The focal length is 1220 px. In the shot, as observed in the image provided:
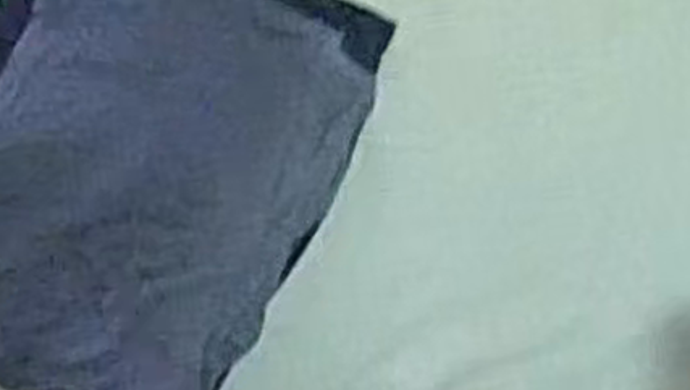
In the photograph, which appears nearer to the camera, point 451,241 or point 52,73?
point 52,73

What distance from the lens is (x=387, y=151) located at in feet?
3.14

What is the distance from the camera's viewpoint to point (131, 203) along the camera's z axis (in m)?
0.89

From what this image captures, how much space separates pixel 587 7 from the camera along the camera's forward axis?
97.3 centimetres

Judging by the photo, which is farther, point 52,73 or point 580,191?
point 580,191

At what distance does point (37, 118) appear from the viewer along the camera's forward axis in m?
0.88

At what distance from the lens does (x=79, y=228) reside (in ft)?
2.92

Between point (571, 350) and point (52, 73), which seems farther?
point (571, 350)

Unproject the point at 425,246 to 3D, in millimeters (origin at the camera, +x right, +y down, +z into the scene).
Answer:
(63, 40, 962)

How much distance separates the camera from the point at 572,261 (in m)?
0.97

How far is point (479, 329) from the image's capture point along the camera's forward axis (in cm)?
96.6

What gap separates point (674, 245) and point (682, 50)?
0.15 m

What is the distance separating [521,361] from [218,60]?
33.5cm

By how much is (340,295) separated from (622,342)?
22.6 centimetres

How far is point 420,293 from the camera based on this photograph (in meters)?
0.96

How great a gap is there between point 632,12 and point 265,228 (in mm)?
339

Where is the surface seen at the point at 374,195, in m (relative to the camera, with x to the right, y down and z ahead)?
(0.023, 0.000, 0.957)

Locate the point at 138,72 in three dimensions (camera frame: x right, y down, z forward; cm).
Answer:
(-14.9, -8.8, 87.1)

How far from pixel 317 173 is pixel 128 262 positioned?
154mm

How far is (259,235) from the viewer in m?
0.91

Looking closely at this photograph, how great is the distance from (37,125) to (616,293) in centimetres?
46.4
